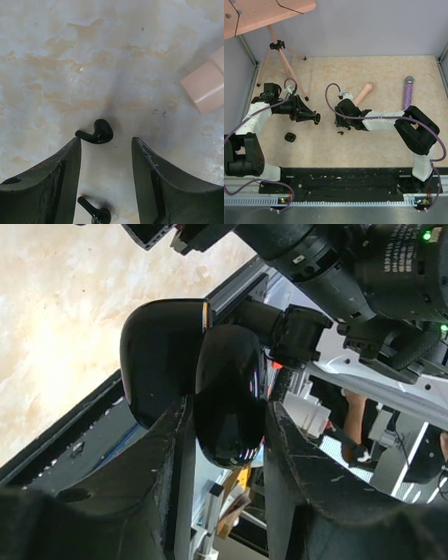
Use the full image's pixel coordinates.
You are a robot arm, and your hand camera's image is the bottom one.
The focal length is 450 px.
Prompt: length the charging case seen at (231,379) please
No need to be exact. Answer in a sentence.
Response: It measures roughly 0.04 m.

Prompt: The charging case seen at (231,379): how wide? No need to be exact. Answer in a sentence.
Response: I'd say 0.02 m.

